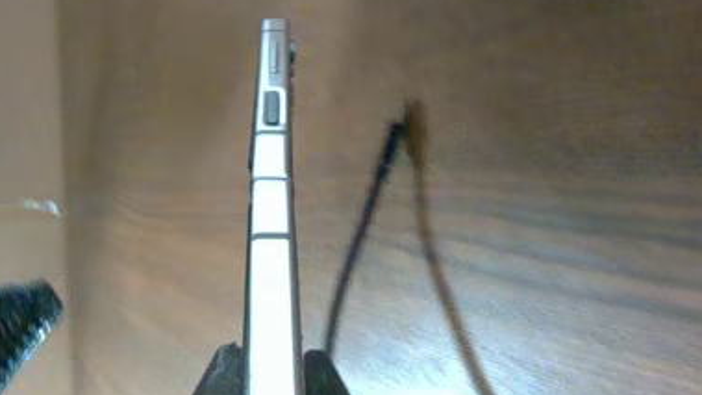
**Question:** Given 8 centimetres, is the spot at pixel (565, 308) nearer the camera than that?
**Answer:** Nope.

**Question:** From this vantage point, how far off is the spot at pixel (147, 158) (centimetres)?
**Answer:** 55.1 centimetres.

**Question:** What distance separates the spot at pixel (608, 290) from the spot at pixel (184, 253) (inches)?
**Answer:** 14.1 inches.

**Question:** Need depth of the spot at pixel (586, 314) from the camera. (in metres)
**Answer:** 0.198 metres.

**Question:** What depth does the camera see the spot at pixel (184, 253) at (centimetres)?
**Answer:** 47.9 centimetres.

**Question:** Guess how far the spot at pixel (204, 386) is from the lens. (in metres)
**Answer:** 0.078 metres.

